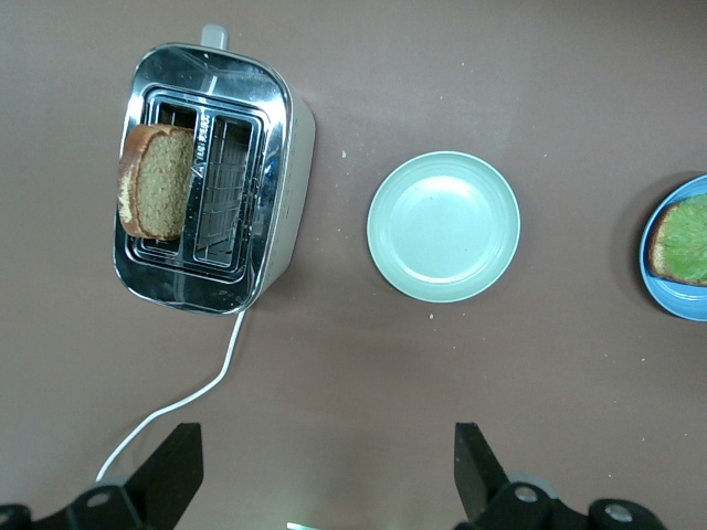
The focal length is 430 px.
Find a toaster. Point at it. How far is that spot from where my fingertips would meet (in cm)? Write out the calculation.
Where the fingertips would meet: pixel (330, 431), depth ≈ 16.4 cm
Toaster: pixel (283, 165), depth ≈ 39.8 cm
Ahead = object depth - fingertip depth = 39.8 - 16.4 = 23.4 cm
Right of the fingertips ≈ -5.8 cm
Down from the fingertips ≈ -15.9 cm
Straight-line distance = sqrt(ahead^2 + right^2 + down^2) = sqrt(23.4^2 + (-5.8)^2 + (-15.9)^2) = 28.9 cm
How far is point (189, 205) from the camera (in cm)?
40.3
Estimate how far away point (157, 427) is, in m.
0.659
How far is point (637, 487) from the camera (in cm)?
65.3
